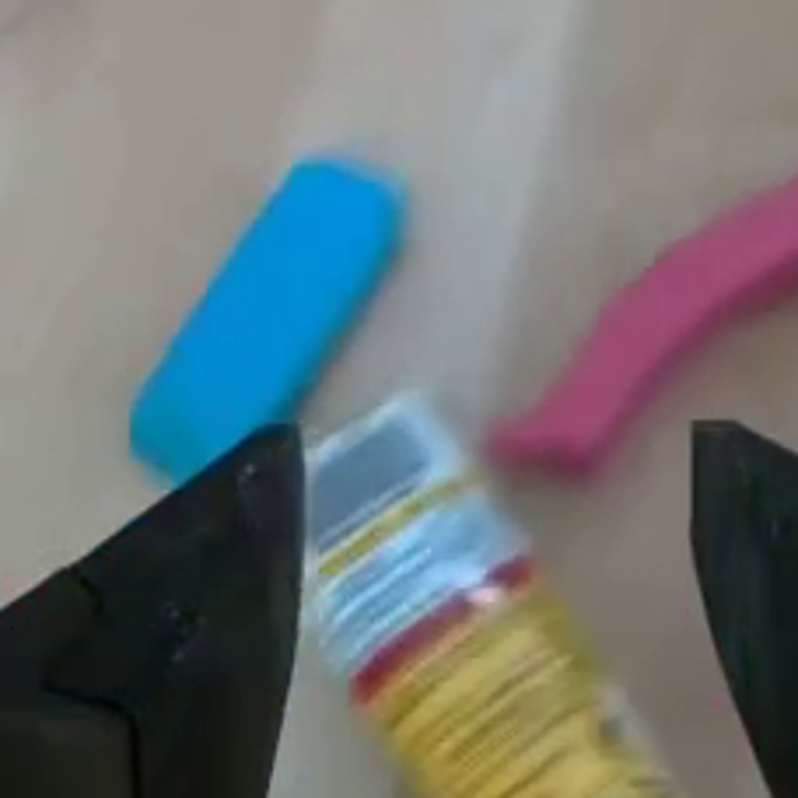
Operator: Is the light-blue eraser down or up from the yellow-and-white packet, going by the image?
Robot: up
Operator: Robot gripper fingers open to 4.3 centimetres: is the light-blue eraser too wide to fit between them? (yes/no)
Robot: no
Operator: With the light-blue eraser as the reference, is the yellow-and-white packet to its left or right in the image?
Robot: right
